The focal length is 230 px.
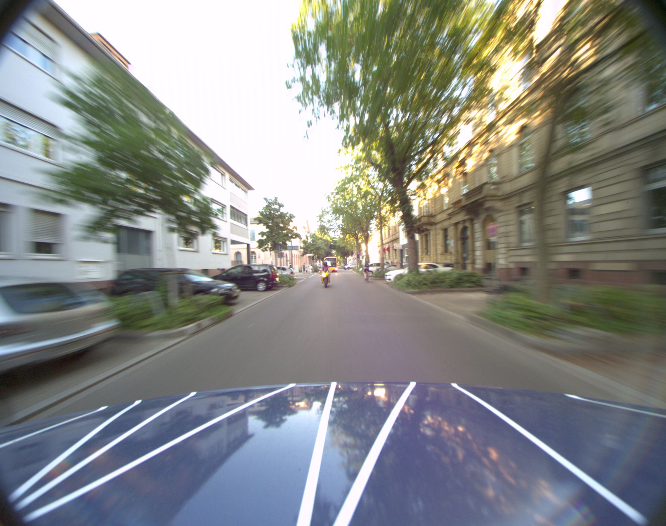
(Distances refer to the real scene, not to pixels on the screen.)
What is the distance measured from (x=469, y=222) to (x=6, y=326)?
1946cm

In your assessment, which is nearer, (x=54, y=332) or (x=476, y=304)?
(x=54, y=332)

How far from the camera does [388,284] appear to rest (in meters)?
15.9

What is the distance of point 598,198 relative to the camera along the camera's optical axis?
8556mm

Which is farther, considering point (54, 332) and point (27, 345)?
point (54, 332)

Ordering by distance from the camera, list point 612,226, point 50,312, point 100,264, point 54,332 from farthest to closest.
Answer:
point 100,264, point 612,226, point 50,312, point 54,332

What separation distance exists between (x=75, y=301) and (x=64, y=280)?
303 inches

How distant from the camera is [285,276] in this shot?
17.5 m

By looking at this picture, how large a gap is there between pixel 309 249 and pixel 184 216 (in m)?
39.9

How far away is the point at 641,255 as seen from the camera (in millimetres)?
7426

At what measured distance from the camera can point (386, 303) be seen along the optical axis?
903cm

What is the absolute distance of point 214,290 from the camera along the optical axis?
843 centimetres

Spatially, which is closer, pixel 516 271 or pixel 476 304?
pixel 476 304

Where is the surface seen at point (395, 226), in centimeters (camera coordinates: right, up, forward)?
(972, 617, 3705)

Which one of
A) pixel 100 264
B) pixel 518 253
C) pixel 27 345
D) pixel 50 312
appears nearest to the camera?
pixel 27 345

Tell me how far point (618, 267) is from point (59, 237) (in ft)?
65.6

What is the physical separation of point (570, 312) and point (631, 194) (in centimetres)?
704

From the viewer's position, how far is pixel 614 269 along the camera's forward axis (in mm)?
8075

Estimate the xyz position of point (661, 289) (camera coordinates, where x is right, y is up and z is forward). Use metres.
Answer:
(9.84, -0.70, 7.04)

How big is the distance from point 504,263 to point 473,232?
3753 millimetres

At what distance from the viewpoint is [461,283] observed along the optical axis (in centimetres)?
1118

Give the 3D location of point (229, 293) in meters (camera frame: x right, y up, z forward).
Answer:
(-3.97, -1.07, 8.87)

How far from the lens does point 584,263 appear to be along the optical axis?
357 inches
